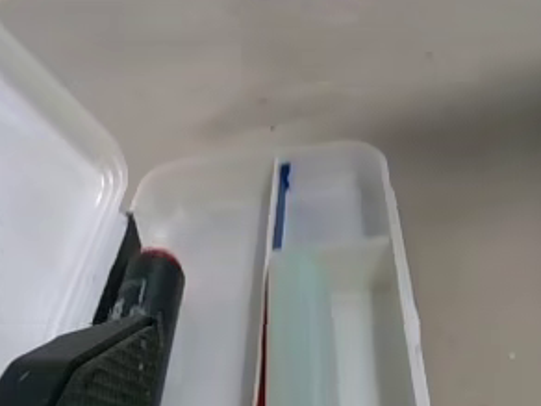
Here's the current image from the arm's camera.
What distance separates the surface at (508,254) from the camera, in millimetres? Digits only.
219
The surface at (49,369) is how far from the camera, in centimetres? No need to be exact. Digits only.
8
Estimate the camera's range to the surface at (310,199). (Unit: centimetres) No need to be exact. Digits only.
26
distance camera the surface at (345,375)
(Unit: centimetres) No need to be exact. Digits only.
19
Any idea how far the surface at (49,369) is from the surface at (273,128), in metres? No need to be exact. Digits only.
0.25
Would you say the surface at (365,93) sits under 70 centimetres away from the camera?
yes
